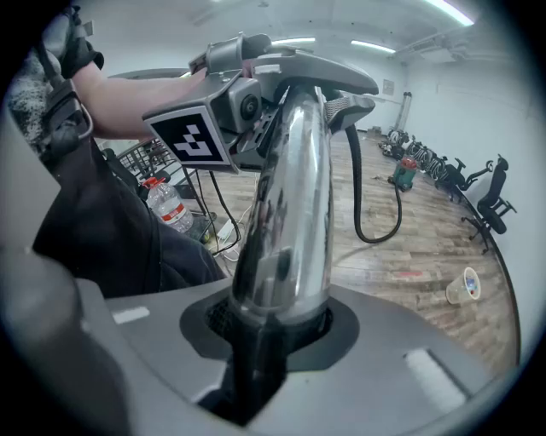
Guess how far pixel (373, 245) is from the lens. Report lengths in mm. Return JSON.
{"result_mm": 948}
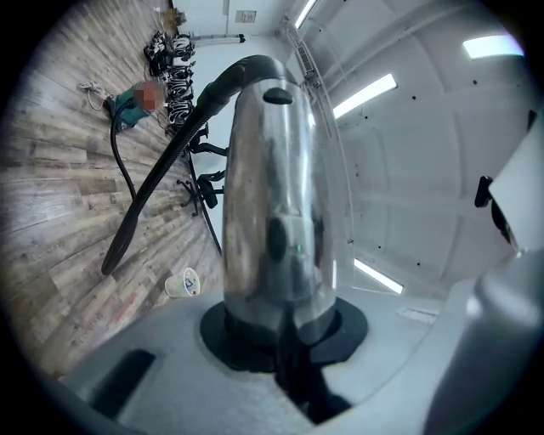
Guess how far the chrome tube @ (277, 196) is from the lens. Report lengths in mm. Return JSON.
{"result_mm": 61}
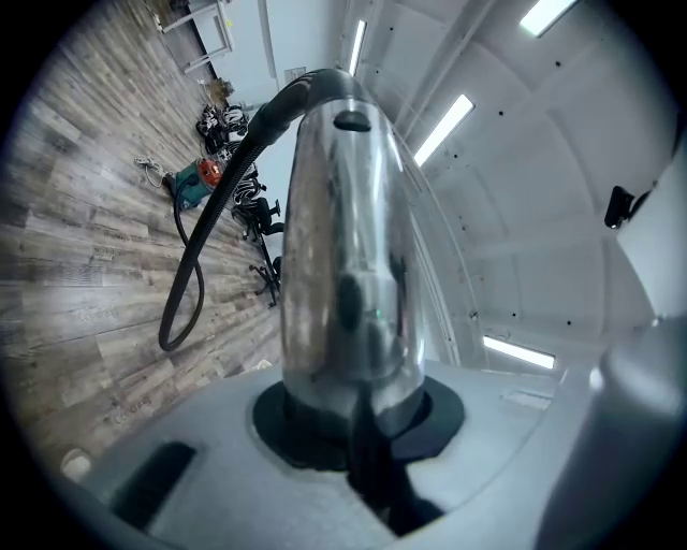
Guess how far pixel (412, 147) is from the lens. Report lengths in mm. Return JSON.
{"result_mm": 2832}
